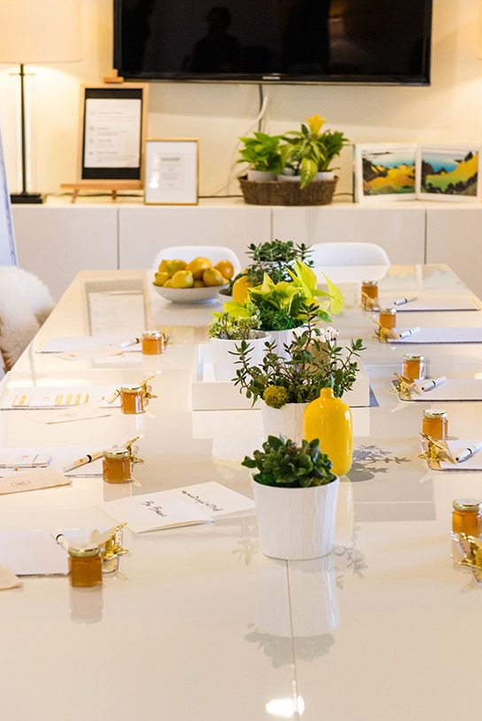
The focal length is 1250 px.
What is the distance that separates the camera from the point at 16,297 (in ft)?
12.8

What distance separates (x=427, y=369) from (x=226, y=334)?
1.77 ft

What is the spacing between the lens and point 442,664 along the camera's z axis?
136 centimetres

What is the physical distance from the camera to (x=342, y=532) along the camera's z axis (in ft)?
5.87

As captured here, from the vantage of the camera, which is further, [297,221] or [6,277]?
[297,221]

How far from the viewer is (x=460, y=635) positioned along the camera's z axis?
1.43m

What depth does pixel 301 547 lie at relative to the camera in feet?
5.47

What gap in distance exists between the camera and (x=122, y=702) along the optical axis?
4.21ft

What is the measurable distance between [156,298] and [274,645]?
105 inches

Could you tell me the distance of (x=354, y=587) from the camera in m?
1.58

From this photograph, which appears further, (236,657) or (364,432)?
(364,432)

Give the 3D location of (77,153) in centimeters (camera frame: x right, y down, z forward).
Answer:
(-78, -98, 594)

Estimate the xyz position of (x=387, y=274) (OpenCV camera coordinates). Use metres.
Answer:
(0.53, -0.31, 4.52)

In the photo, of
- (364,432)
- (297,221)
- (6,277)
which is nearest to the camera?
(364,432)

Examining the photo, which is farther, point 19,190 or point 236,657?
point 19,190

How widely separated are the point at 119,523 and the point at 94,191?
13.9 feet

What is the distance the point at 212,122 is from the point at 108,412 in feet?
12.3

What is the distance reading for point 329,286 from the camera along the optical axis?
2.84 metres

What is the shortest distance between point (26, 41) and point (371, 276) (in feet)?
6.82

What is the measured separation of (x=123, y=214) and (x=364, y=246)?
1261 mm

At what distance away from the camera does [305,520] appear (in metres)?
1.66

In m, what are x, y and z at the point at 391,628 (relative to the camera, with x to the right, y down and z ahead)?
(0.18, 0.31, 1.45)

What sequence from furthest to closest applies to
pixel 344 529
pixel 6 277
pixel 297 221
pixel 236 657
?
pixel 297 221
pixel 6 277
pixel 344 529
pixel 236 657
